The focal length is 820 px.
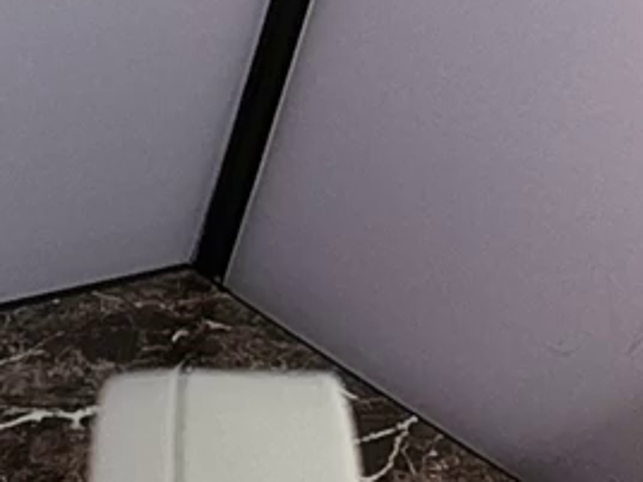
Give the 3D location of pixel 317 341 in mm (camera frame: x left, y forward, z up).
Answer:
(3, 905, -111)

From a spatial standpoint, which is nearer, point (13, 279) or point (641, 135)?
point (641, 135)

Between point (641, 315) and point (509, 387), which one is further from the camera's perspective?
point (509, 387)

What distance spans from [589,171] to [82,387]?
1.537 feet

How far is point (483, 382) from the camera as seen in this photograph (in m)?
0.794

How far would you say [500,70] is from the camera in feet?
2.449

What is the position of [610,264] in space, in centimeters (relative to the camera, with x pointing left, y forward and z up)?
(-25.9, 70.8, -2.2)

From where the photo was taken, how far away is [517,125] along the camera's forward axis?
74.4cm

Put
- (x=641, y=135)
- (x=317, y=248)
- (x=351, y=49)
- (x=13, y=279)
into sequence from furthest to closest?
(x=317, y=248)
(x=351, y=49)
(x=13, y=279)
(x=641, y=135)

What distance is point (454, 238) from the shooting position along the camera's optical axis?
0.796 metres

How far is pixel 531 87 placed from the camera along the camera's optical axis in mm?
731

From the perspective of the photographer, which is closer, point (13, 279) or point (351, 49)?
point (13, 279)

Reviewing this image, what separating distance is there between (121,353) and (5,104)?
0.762 feet

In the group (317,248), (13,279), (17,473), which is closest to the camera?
(17,473)

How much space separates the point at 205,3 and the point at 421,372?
426 mm

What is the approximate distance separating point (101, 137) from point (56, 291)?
16.1 centimetres

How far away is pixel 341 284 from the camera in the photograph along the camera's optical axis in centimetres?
87.8

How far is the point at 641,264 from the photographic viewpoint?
0.691 metres

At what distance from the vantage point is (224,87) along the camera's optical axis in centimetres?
85.1

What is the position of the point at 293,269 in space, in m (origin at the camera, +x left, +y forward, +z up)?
(0.031, 0.914, -0.032)

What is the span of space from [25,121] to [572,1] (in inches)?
19.28

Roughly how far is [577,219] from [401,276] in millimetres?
196

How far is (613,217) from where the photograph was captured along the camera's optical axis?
70.3 centimetres
